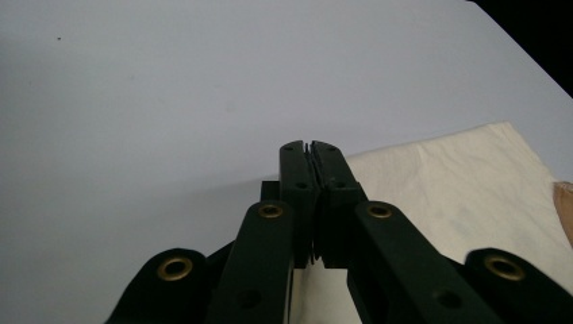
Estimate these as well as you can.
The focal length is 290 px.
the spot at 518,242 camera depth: 0.204 m.
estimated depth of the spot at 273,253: 0.061 m.
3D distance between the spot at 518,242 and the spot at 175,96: 0.254 m.
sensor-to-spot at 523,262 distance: 0.061 m.
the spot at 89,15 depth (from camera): 0.201 m.
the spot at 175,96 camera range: 0.187 m.
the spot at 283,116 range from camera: 0.204 m.
